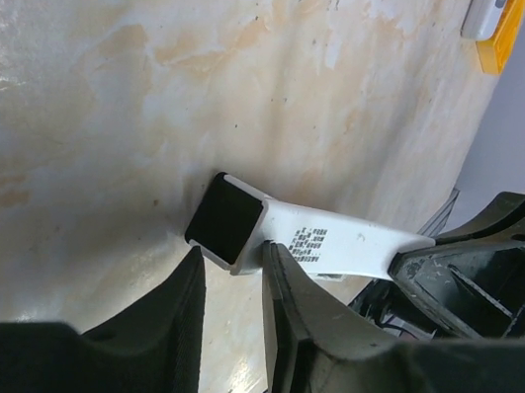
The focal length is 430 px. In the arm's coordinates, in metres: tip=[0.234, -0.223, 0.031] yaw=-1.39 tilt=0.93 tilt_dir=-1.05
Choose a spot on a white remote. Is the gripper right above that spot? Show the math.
White remote: at (481, 11)
Where the gripper would land: (239, 253)
Gap right in the image ≈ 0.308 m
Gap up in the image ≈ 0.035 m
Image right, in the arm's axes = (cos(yaw), sin(yaw)) = (cos(-1.39), sin(-1.39)) = (0.180, -0.984)
Image up, in the arm's axes = (-sin(yaw), cos(yaw)) = (0.984, 0.180)
Move = gap right * image right + gap up * image up = 0.308 * (0.180, -0.984) + 0.035 * (0.984, 0.180) = (0.090, -0.297) m
Goal = tip + move = (0.234, -0.223) + (0.090, -0.297) = (0.324, -0.520) m
Distance to move = sqrt(0.090^2 + (-0.297)^2) = 0.310 m
Lined up (within 0.02 m)? 0.310 >= 0.02, so no
